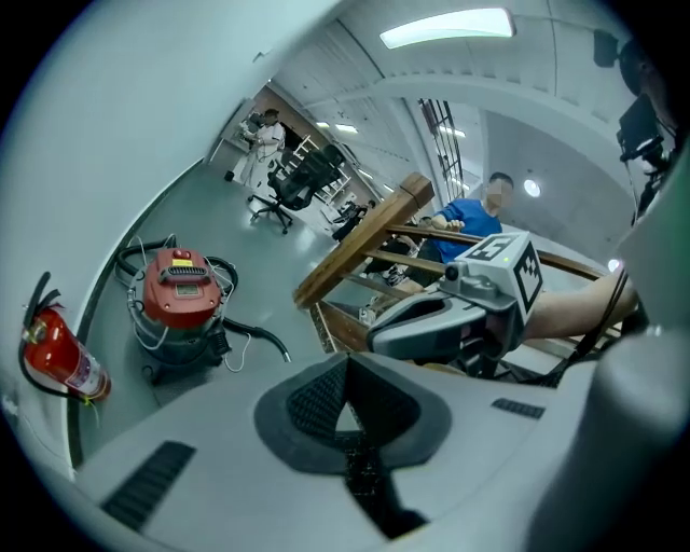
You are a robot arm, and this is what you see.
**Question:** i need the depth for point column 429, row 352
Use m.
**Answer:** 0.117 meters

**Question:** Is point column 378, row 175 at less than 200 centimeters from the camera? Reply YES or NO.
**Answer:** NO

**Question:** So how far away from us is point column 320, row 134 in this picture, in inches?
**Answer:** 190.4 inches

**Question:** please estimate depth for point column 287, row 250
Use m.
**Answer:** 1.760 meters

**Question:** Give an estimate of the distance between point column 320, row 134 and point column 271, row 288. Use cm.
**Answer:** 641.6 centimeters

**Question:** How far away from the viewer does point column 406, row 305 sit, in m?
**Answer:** 0.174 meters

